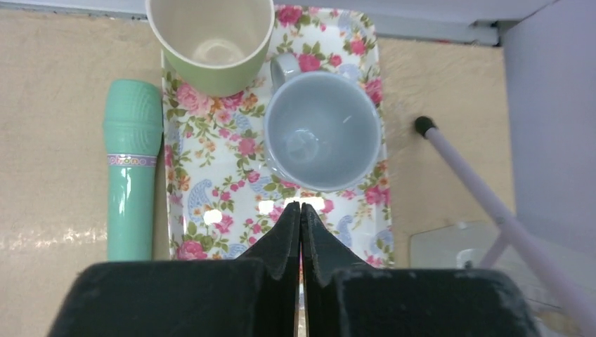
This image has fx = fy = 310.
The distance from the camera to the grey mug at (322, 133) is 271 millimeters.
The range from the camera to pixel (28, 63) is 260 millimeters.
Looking through the camera, the floral tray at (211, 203) is about 286 millimeters away.
The distance between the camera and the green mug at (211, 42) comes out to 287 millimeters.
Measured from the camera, pixel (197, 203) is 284 millimeters away.
Of pixel (452, 72) and pixel (387, 220), the more distant from the viewpoint is pixel (452, 72).
